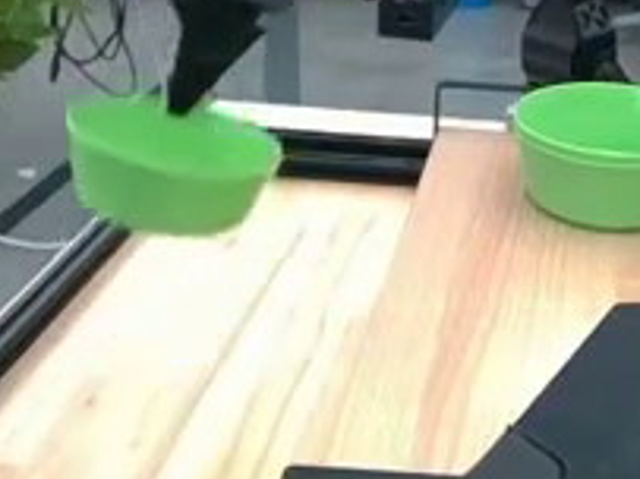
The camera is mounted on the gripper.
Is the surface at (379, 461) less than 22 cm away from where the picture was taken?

no

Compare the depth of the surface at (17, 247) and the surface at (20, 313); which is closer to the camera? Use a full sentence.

Of the surface at (20, 313) and the surface at (17, 247), the one nearer the lens is the surface at (20, 313).

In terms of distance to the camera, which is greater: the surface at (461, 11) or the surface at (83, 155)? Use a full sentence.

In terms of distance to the camera, between the surface at (461, 11) and the surface at (83, 155) the larger belongs to the surface at (461, 11).

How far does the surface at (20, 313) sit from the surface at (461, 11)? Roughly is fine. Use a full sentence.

A string stretched from the surface at (461, 11) to the surface at (20, 313) would measure 304 cm.

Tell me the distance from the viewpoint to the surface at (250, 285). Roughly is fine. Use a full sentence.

The surface at (250, 285) is at a depth of 81 cm.

